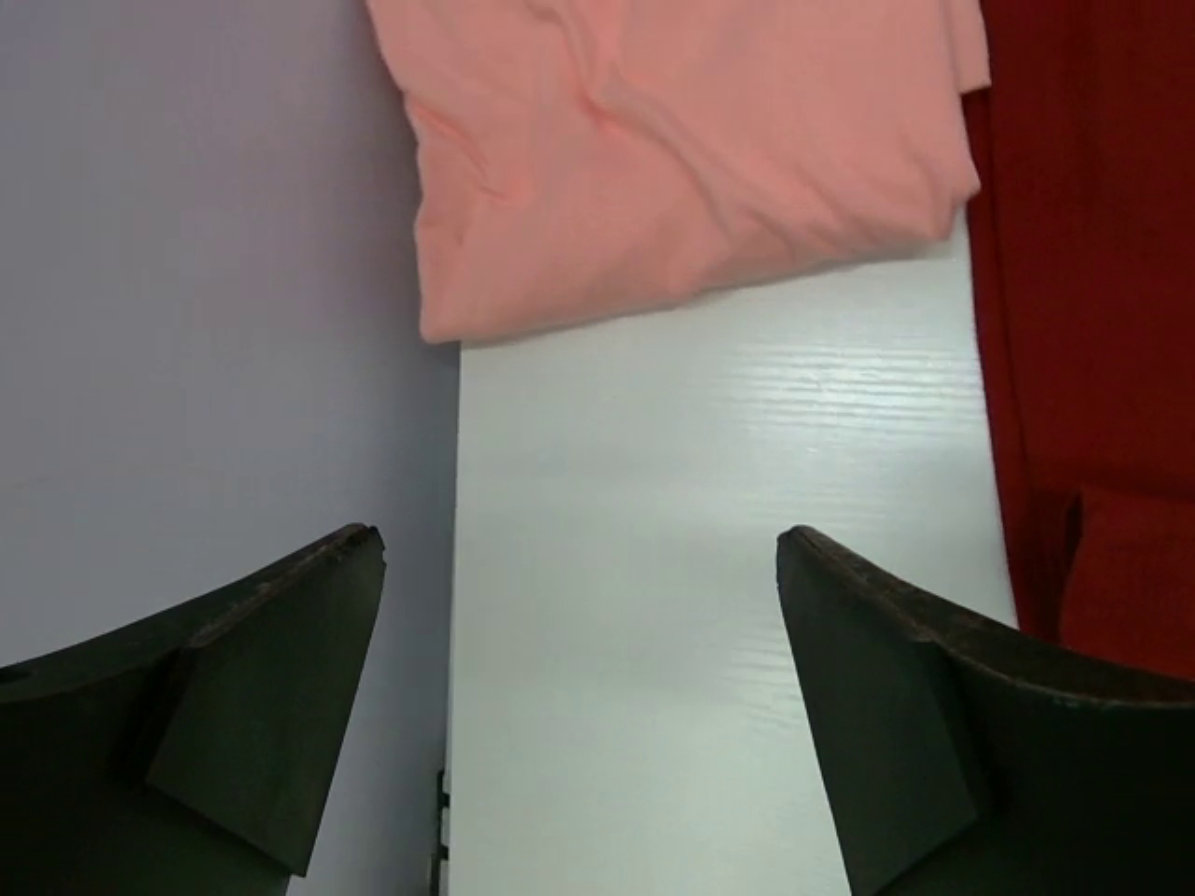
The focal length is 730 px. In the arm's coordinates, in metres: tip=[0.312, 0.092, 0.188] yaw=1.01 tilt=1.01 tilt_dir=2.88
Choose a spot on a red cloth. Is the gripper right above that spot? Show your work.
Red cloth: pixel (1080, 129)
Going straight down, the gripper lands at: (764, 514)
Error right in the image ≈ 0.118 m
Error up in the image ≈ 0.138 m
Image right, in the arm's axes = (cos(yaw), sin(yaw)) = (cos(1.01), sin(1.01)) = (0.532, 0.847)
Image up, in the arm's axes = (-sin(yaw), cos(yaw)) = (-0.847, 0.532)
Move = error right × image right + error up × image up = 0.118 × (0.532, 0.847) + 0.138 × (-0.847, 0.532) = (-0.054, 0.173) m
Goal = tip + move = (0.312, 0.092) + (-0.054, 0.173) = (0.258, 0.265) m
Distance to move = √((-0.054)² + 0.173²) = 0.181 m
Lined up (within 0.02 m)? 0.181 ≥ 0.02, so no
